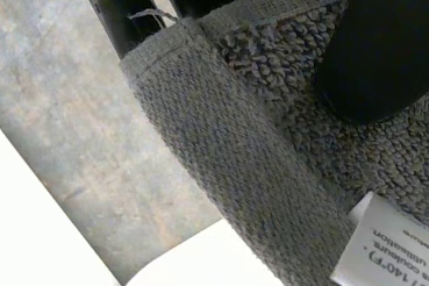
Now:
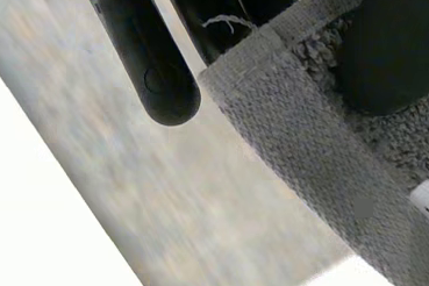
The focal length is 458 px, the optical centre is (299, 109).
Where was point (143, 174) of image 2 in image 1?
[55, 79]
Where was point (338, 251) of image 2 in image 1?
hidden
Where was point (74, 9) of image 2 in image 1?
out of view
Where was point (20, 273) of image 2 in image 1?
out of view
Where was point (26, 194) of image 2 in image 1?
out of view
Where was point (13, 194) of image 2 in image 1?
out of view
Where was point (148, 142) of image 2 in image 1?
[59, 40]
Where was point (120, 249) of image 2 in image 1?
[31, 164]
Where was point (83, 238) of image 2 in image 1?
out of view
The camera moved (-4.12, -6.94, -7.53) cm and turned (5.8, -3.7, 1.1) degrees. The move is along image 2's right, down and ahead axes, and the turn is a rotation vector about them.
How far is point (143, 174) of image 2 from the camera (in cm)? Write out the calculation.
Same point in image 1: (55, 79)
Lens distortion: small
Corrected for the turn = (55, 79) rotated by (-5.8, 3.7, -1.1) degrees = (92, 130)
Shift in x = 92 − 143 = -51 px
Pixels from centre = 92 − 299 = -207 px
Depth = (focal length × move right − pixels from centre × move ahead) / shift = (458 × (-4.12) − (-207) × (-7.53)) / (-51) = (-1886.96 − 1558.71) / (-51) = -3445.67 / (-51) = 67.6 cm
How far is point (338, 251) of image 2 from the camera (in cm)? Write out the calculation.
Same point in image 1: hidden, so can't triangulate
Depth by eye ≈ 70.0 cm
